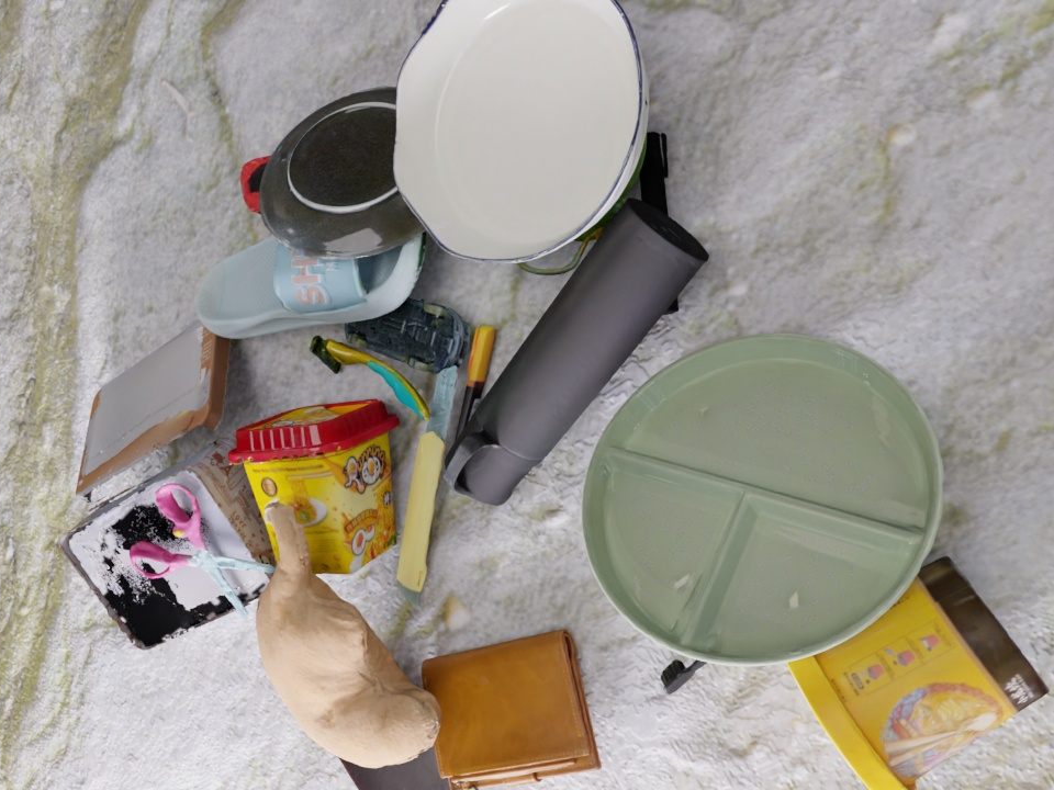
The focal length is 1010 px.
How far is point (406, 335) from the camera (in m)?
0.80
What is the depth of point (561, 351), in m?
0.68
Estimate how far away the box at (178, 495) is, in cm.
88.9
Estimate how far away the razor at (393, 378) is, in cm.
81.5
